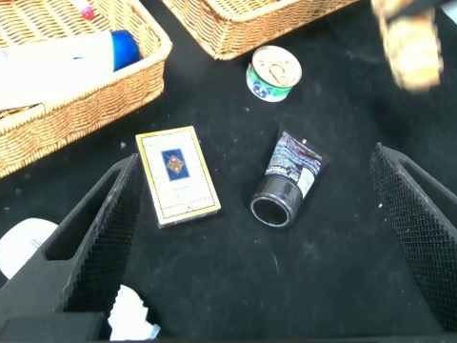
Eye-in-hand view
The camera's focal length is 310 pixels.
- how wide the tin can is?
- Around 59mm, I'd say.
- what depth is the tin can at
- I'd say 375mm.
